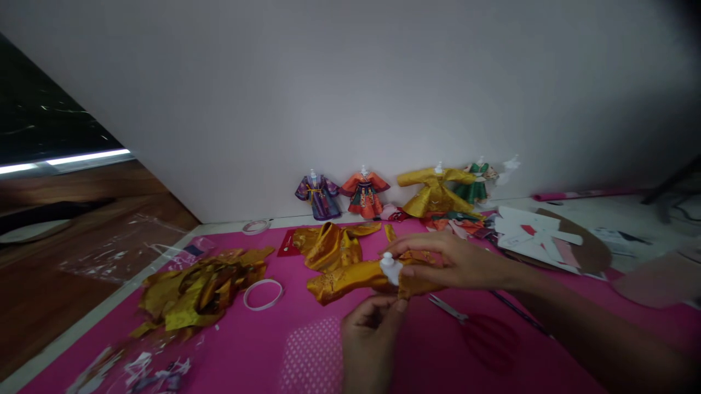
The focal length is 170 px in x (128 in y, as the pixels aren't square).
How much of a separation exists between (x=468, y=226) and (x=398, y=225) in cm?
21.3

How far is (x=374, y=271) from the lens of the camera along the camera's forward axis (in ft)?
0.67

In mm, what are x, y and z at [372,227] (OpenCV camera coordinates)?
(52, 127, 584)

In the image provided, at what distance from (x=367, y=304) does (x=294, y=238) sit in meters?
0.43

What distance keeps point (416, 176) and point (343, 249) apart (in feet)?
1.24

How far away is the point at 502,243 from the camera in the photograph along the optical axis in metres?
0.47

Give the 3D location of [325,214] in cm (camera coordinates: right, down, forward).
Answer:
(-11.7, 7.7, 64.6)

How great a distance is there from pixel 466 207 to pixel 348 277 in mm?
515

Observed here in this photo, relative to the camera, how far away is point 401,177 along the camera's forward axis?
585mm

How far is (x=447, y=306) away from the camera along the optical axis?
1.137 ft

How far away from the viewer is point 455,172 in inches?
21.76

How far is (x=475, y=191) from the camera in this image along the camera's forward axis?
61.7cm

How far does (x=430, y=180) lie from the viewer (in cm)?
55.5

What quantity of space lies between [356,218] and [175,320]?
0.55 m

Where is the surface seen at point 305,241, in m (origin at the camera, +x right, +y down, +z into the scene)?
(-0.167, 0.181, 0.560)

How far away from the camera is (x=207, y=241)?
1.819 feet

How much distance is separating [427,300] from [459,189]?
0.51 m

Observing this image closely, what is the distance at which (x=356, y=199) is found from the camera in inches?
24.96
